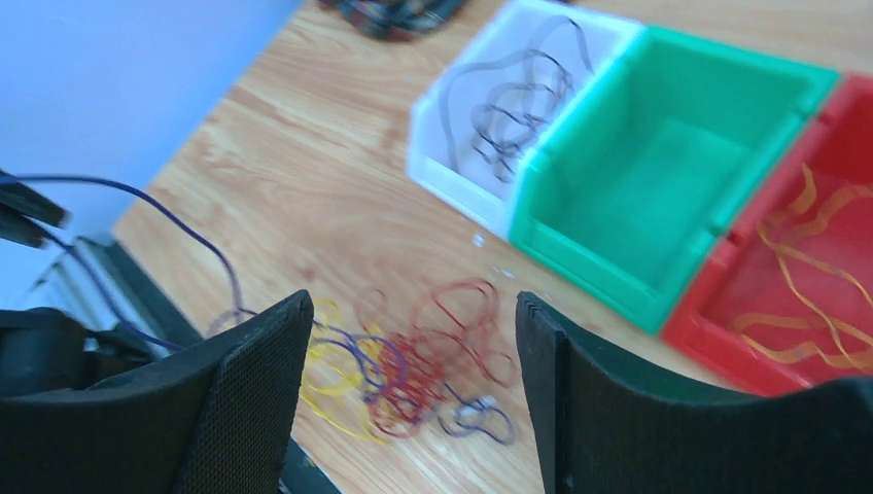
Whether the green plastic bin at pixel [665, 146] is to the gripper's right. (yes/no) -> Yes
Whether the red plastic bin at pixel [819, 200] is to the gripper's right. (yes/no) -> Yes
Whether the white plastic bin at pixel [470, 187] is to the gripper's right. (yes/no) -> Yes
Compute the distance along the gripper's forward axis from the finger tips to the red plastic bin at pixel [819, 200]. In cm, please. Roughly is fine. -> 13 centimetres
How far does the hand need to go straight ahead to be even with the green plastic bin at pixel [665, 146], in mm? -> 208 millimetres
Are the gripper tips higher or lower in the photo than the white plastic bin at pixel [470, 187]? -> Lower
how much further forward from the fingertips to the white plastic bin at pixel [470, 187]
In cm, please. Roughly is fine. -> 18 centimetres
